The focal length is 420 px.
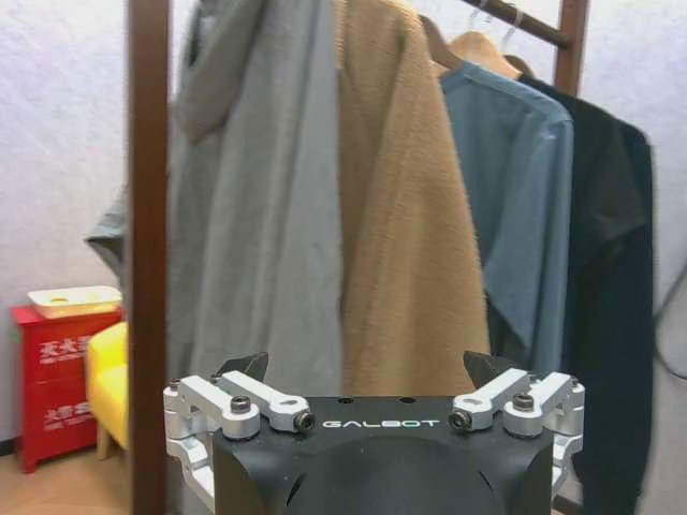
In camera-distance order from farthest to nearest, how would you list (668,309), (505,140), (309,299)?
(668,309) → (505,140) → (309,299)

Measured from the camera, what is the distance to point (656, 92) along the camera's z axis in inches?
52.20

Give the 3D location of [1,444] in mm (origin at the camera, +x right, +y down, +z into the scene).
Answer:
(-1196, 631, 1459)

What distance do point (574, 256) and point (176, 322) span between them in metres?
0.48

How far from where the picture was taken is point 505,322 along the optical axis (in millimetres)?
524

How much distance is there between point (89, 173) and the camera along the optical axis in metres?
1.57

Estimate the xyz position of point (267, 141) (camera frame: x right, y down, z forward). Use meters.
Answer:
(-0.059, -0.093, 0.321)

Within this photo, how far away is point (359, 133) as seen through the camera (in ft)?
1.00

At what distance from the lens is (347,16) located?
291 mm

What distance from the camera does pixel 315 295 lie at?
237 mm

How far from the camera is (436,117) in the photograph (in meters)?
0.29

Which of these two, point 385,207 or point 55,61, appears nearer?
point 385,207

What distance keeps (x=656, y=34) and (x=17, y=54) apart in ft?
6.70

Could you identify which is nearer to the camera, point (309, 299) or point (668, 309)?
point (309, 299)

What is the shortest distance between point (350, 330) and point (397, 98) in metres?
0.16

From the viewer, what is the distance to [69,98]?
1.49 meters

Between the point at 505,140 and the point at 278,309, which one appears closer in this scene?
the point at 278,309

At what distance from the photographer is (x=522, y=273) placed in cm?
50.1

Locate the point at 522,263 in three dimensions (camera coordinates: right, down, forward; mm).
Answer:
(210, 0, 502)

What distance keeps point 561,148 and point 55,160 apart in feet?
5.37

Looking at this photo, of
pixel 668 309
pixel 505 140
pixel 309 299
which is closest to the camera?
pixel 309 299

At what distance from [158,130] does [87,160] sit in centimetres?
139.8

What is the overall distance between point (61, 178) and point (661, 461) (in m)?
2.24
